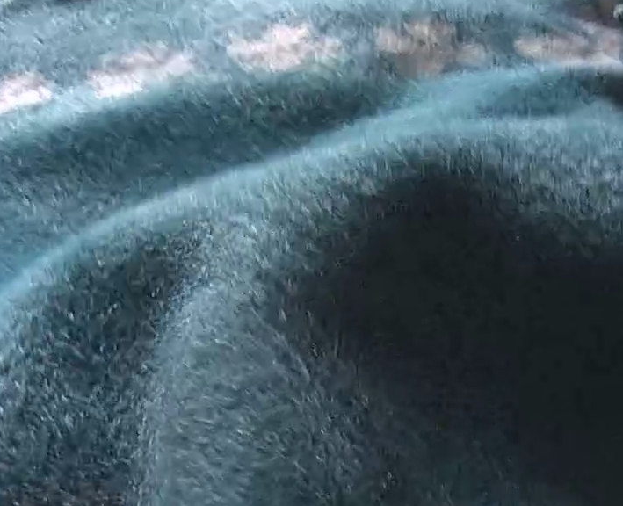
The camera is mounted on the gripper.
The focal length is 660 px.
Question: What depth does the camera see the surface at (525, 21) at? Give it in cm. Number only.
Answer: 34.3

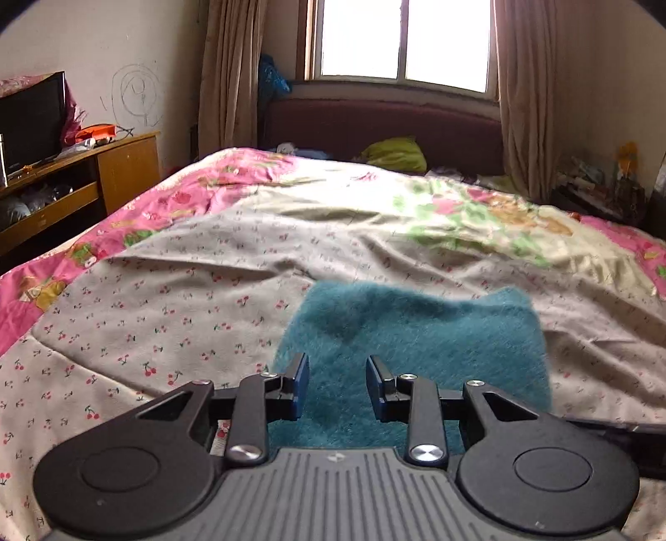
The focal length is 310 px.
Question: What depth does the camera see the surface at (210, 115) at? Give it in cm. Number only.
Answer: 181.2

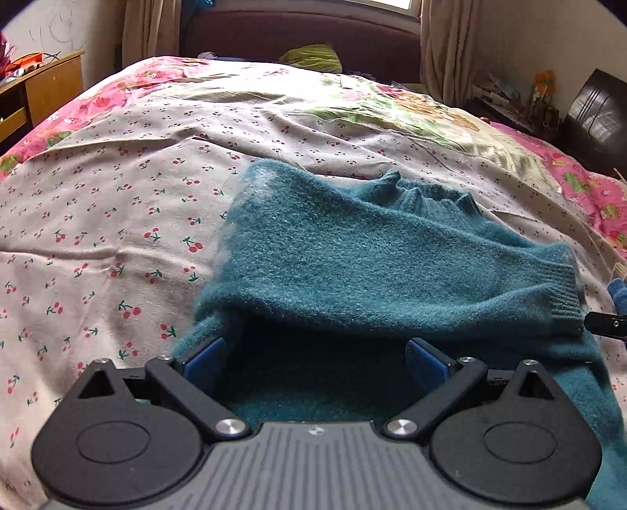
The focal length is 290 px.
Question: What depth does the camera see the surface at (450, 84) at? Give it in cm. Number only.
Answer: 143.2

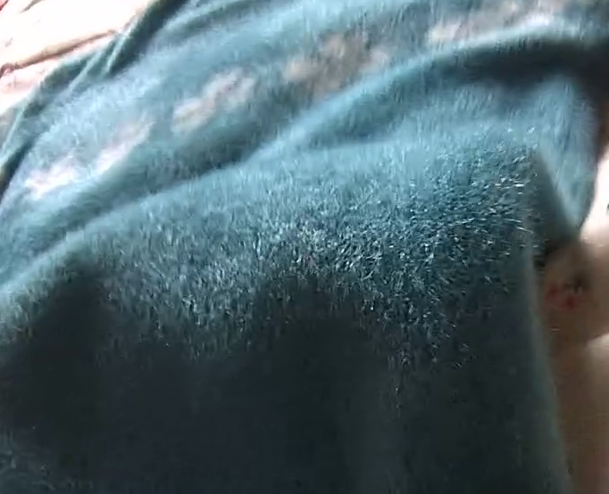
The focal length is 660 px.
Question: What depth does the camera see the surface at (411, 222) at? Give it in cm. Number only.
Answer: 13.3

